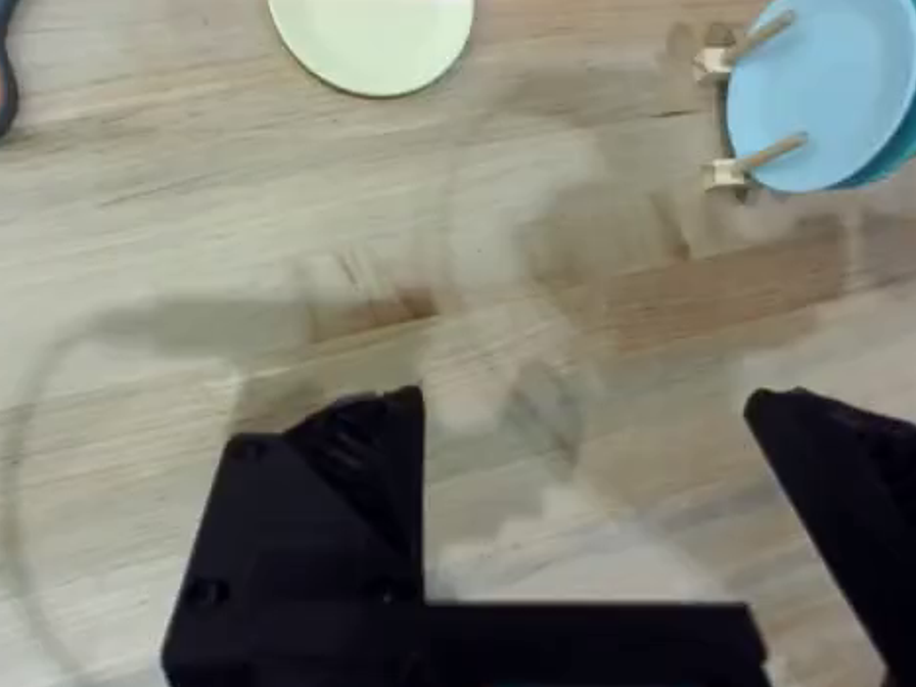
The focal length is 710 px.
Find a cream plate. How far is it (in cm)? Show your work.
Location: (374, 36)
Edges: (284, 45), (464, 45)
Span in pixels = 464 - 284 = 180 px
Physical span ≈ 10.0 cm
Depth = focal length × physical span / span in pixels = 710 × 10.0 / 180 = 39.4 cm
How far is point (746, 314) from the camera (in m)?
0.447
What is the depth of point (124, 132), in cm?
36.8
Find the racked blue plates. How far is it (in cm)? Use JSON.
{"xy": [842, 83], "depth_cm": 36.9}
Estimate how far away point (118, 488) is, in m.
0.362
